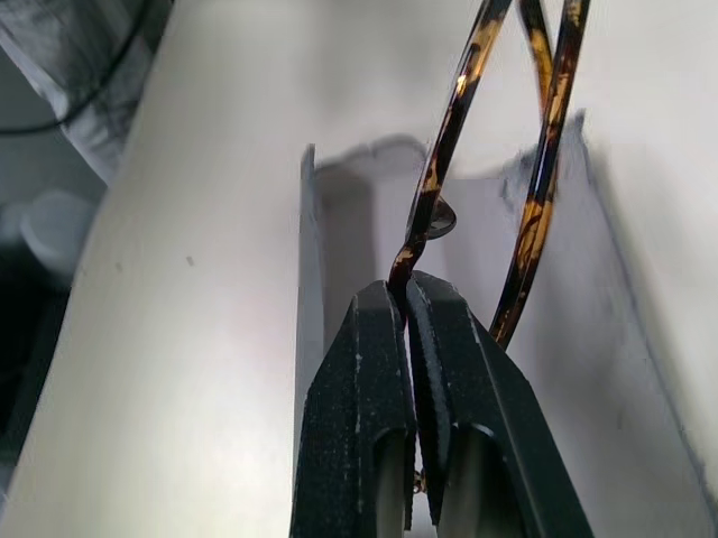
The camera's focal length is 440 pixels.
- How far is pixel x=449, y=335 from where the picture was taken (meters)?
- Pixel x=449, y=335 sits about 0.070 meters away.
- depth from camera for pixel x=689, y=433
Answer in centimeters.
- I'd say 14.2 centimeters.
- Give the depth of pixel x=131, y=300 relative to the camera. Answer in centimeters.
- Somewhere near 22.2 centimeters.
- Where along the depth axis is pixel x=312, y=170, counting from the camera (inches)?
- 9.3 inches or so.
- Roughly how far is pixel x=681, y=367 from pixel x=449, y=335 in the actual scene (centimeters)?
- Somewhere around 13.5 centimeters.
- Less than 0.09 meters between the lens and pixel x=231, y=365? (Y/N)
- N
